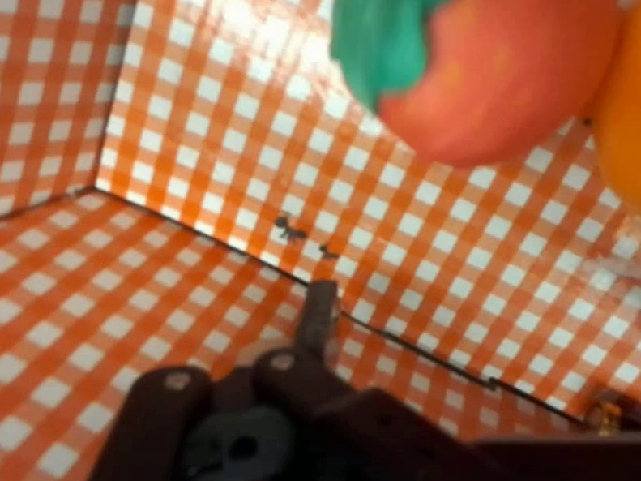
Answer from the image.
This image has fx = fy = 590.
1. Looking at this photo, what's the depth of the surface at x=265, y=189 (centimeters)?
around 19.5 centimetres
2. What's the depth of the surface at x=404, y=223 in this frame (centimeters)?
around 18.7 centimetres
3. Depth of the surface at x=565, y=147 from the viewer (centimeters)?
around 17.1 centimetres
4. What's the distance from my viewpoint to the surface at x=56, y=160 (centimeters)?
around 19.4 centimetres
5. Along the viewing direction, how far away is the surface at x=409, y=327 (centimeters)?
around 19.5 centimetres
